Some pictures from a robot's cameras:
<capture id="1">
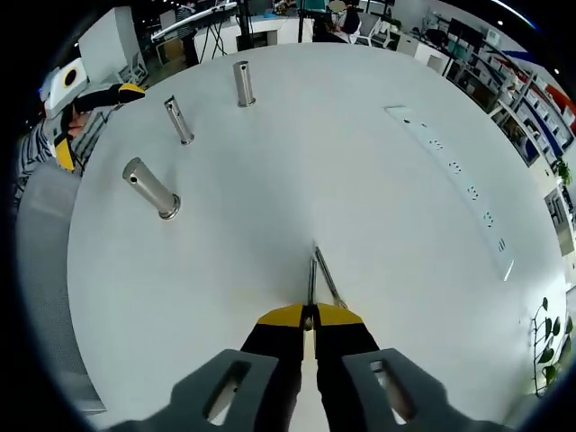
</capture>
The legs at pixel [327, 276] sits thirteen centimetres from the camera.
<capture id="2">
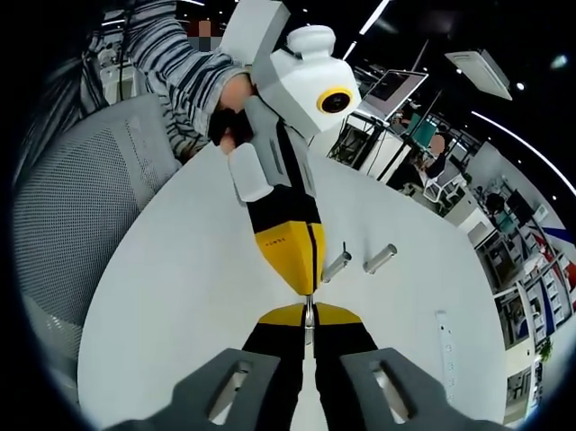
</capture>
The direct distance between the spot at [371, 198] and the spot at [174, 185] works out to forty-six centimetres.
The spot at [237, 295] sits twenty centimetres from the camera.
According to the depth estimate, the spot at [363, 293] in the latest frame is twenty-seven centimetres from the camera.
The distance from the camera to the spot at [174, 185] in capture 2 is twenty-seven centimetres.
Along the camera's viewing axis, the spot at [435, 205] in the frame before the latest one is sixteen centimetres out.
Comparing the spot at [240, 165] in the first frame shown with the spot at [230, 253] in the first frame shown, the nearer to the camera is the spot at [230, 253] in the first frame shown.
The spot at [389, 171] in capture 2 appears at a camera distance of two hundred three centimetres.
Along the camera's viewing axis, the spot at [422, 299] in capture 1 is twelve centimetres out.
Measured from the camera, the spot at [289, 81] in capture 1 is twenty-five centimetres away.
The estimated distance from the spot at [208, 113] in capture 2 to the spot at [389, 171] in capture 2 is two hundred twenty-seven centimetres.
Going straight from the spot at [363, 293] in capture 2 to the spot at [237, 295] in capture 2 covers nineteen centimetres.
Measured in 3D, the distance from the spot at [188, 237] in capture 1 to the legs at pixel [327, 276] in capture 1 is twelve centimetres.
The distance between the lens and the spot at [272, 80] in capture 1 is twenty-six centimetres.
